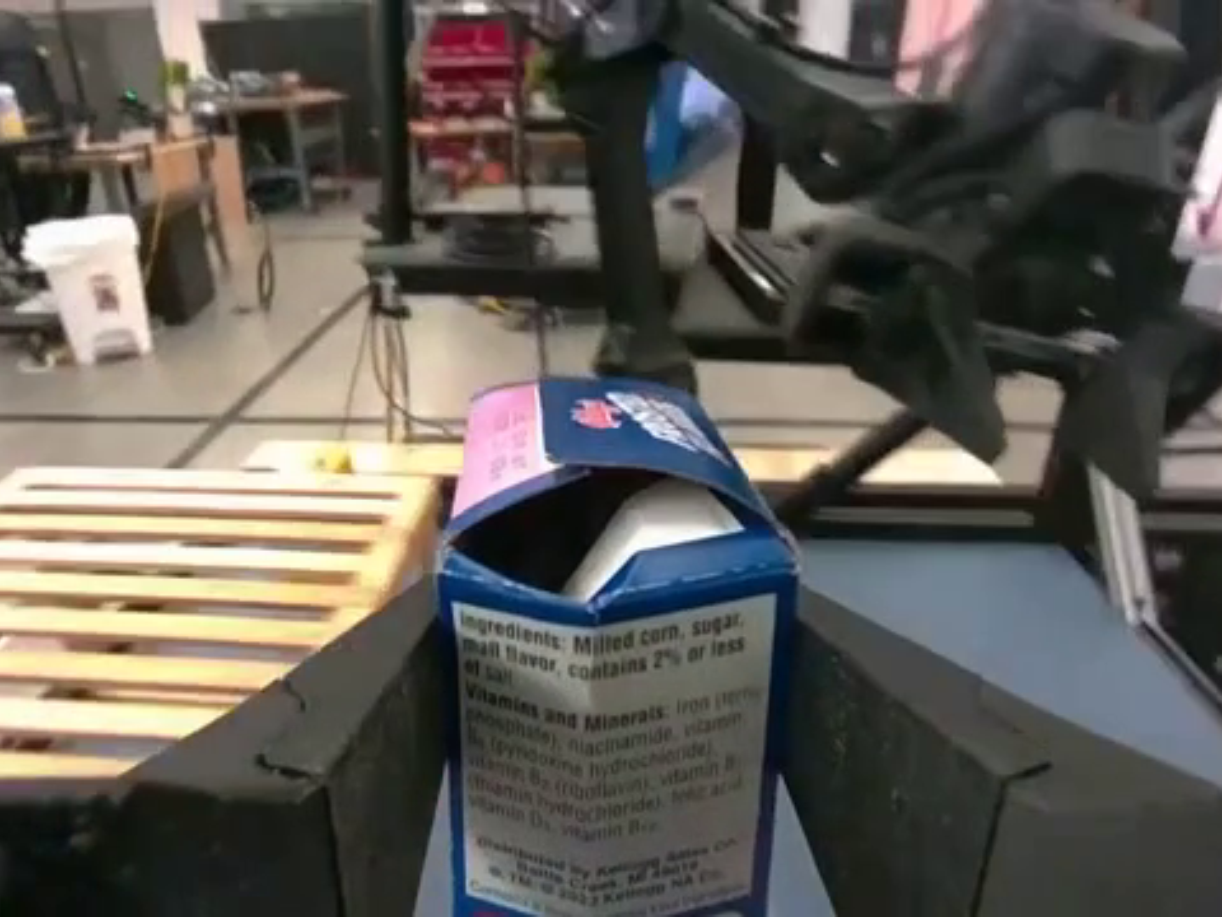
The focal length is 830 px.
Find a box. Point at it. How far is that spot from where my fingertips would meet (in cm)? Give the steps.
Where the fingertips would meet: pixel (607, 611), depth ≈ 11.0 cm
Box: pixel (617, 551), depth ≈ 9.0 cm
Ahead = object depth − fingertip depth = 9.0 − 11.0 = -2.0 cm
Right of the fingertips ≈ -0.1 cm
Down from the fingertips ≈ -1.0 cm
Total distance = √(ahead² + right² + down²) = √((-2.0)² + (-0.1)² + (-1.0)²) = 2.2 cm
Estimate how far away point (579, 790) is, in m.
0.089
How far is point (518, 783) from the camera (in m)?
0.093
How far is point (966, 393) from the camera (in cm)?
30.3
